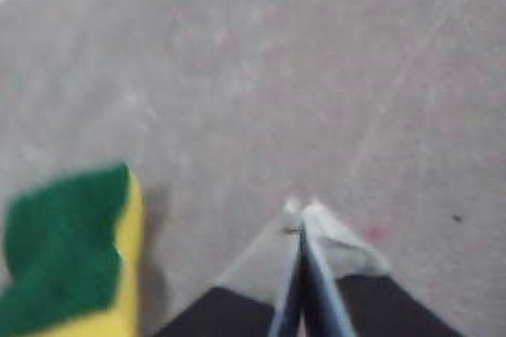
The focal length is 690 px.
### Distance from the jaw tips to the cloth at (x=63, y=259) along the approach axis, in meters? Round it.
0.15 meters.

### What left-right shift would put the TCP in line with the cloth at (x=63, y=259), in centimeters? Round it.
Left 11 centimeters.

